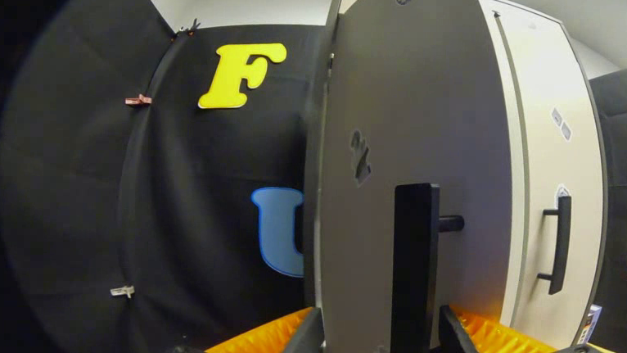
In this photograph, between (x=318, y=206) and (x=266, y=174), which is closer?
(x=318, y=206)

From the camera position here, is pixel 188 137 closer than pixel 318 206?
No

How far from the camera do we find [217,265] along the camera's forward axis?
2.715 feet

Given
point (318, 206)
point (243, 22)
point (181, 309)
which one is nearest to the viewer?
point (318, 206)

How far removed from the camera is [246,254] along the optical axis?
846 millimetres

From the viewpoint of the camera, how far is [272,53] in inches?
36.65

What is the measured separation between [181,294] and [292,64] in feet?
3.43

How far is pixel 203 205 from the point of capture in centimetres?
84.8

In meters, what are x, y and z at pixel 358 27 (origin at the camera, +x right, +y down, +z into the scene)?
(0.049, -0.246, 0.321)

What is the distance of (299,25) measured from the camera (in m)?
0.95

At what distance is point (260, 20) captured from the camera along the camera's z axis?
0.95 meters

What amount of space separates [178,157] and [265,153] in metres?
0.32

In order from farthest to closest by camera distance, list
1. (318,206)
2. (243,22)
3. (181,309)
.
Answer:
(243,22), (181,309), (318,206)

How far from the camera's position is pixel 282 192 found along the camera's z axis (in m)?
0.88

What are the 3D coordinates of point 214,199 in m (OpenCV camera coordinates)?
(-0.343, 0.083, 0.855)

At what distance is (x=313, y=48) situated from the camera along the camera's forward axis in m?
0.94

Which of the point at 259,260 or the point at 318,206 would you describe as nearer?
the point at 318,206

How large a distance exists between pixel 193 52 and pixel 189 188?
2.044 feet

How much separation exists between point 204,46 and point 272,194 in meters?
0.76

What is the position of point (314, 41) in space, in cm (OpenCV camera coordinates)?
(-3.0, -61.8, 94.3)

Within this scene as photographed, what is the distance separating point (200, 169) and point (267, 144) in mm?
255

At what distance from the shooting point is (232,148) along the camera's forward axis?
0.88 meters

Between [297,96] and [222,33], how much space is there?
1.658 ft
